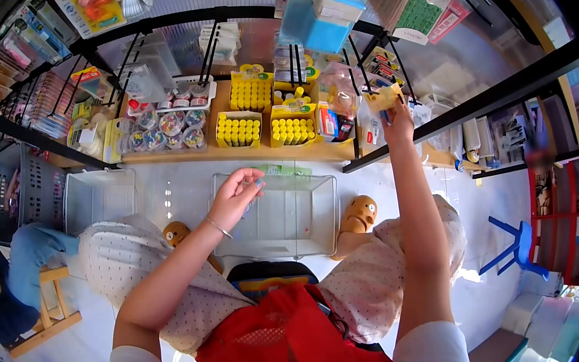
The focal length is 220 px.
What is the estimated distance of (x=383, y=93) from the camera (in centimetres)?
41.7

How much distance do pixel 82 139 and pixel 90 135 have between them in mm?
42

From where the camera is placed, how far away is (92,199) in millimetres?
619

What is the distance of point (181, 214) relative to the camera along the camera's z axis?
750mm

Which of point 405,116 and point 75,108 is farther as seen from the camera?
point 75,108

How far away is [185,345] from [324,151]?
0.651 meters

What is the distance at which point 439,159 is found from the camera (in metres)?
0.784

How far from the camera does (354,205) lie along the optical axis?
76.8 centimetres

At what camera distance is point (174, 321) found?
0.314 metres

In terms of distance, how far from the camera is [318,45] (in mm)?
208

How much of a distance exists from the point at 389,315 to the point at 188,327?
389mm

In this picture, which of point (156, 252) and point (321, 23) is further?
point (156, 252)

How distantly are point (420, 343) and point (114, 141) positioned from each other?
922 mm

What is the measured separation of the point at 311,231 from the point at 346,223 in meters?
0.125

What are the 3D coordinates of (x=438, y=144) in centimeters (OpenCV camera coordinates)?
(62.6, -16.1, 77.7)

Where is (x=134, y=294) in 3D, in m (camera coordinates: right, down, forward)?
(-0.237, 0.174, 0.250)

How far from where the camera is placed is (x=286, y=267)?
0.639m

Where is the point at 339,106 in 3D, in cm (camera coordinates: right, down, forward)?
(10.7, -16.0, 45.1)

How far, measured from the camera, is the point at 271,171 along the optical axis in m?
0.727

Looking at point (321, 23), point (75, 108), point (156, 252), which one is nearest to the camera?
point (321, 23)

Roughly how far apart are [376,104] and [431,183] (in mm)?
692

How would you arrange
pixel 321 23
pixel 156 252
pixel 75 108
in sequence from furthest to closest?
pixel 75 108
pixel 156 252
pixel 321 23

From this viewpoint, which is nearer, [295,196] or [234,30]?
[234,30]
